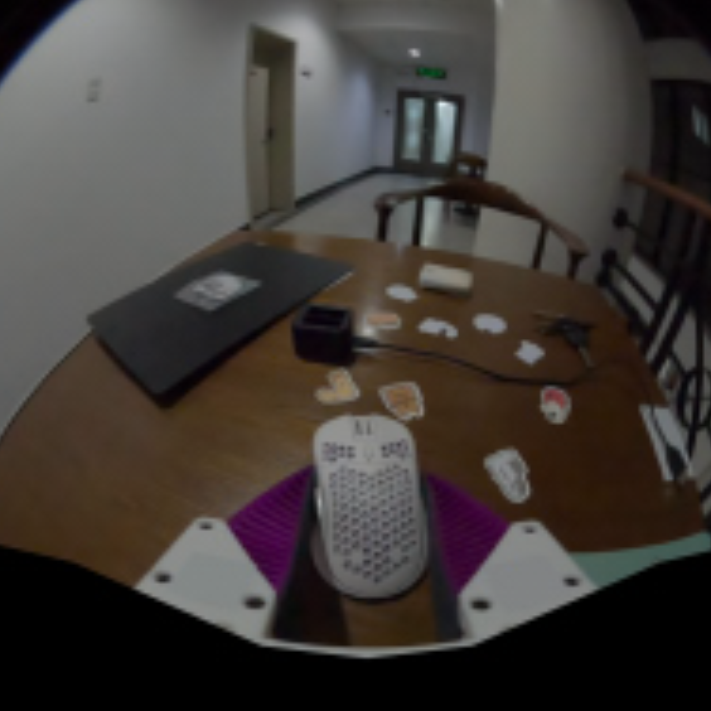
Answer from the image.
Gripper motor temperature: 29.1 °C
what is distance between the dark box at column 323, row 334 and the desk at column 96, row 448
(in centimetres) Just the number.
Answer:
23.1
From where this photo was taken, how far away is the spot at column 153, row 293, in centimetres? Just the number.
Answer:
39.0
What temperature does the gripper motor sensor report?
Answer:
The gripper motor sensor reports 29.1 °C.
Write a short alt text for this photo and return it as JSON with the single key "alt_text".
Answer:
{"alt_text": "A wrist-camera view of a wooden table with a computer mouse, a black laptop and scattered stickers, with a hallway behind."}
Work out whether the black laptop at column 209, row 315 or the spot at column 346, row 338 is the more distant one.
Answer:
black laptop at column 209, row 315
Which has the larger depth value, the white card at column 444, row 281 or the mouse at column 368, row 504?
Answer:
white card
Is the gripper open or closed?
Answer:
The gripper is open, with its jaws apart on either side of the mouse.
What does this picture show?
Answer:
A gripper is positioned around a light-coloured computer mouse on a brown wooden table that also holds a closed black laptop, stickers, a small black box with a cable and a set of keys.
